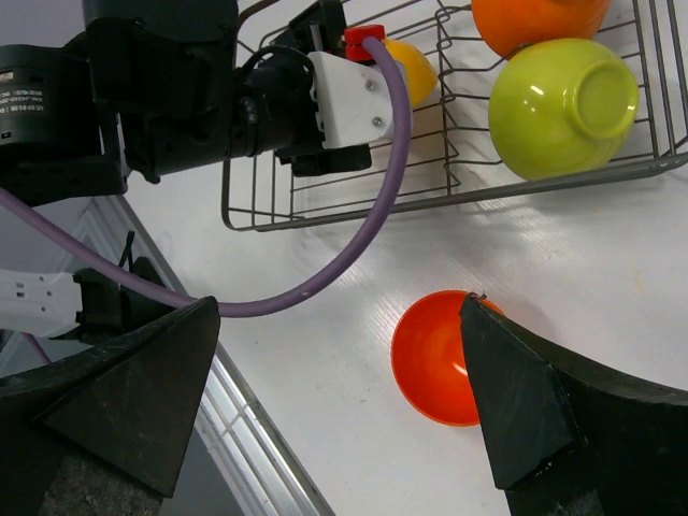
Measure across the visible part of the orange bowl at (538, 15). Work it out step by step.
Real size ≈ 9.7 cm
Edges: (477, 29), (598, 29)
Apparent size = 598 − 477 = 121 px
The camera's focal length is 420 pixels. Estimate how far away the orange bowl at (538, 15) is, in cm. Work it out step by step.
Distance = focal length × real size / apparent size = 420 × 9.7 / 121 = 33.7 cm
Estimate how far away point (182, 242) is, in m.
0.63
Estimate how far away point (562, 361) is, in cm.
8.9
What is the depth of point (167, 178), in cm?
67.0
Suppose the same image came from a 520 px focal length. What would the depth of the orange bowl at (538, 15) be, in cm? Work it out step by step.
Distance = focal length × real size / apparent size = 520 × 9.7 / 121 = 41.7 cm
